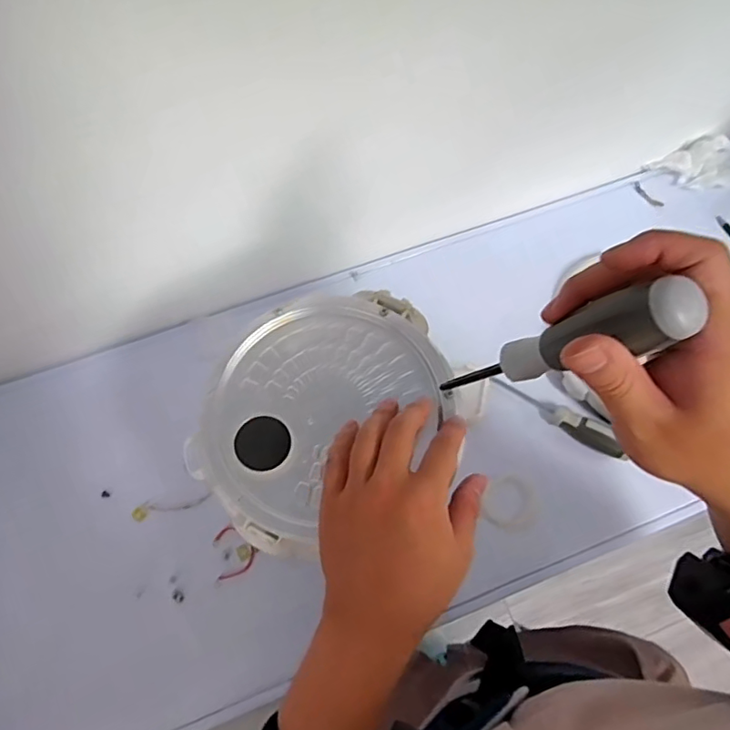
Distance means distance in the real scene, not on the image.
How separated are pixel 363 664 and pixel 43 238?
65.6 cm

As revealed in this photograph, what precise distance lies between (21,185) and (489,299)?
61.0 cm

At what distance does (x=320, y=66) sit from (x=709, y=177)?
1.780 feet

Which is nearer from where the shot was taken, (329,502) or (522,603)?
(329,502)

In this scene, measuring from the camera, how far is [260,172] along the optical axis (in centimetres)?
79.7

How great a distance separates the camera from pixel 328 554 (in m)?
0.362

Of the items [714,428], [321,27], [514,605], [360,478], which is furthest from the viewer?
[514,605]

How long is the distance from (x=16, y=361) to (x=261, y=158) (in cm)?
42.0

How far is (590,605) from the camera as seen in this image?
145.2cm

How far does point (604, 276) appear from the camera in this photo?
0.894ft

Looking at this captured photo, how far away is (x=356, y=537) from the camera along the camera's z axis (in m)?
0.348

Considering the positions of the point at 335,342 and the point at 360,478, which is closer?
the point at 360,478

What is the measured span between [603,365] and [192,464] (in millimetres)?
304

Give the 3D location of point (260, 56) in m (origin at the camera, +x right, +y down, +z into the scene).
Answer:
(-0.139, -0.412, 0.752)

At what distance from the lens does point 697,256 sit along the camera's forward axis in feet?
0.775

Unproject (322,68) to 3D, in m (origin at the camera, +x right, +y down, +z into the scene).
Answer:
(-0.057, -0.400, 0.759)

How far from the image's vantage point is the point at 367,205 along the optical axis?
2.726ft

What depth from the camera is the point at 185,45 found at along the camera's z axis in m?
0.725

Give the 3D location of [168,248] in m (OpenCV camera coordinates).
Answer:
(-0.276, -0.165, 0.793)

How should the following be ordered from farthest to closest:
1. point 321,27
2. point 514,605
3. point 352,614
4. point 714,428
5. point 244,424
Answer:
point 514,605 → point 321,27 → point 244,424 → point 352,614 → point 714,428

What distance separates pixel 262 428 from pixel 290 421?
22 mm

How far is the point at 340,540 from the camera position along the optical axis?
35.6cm
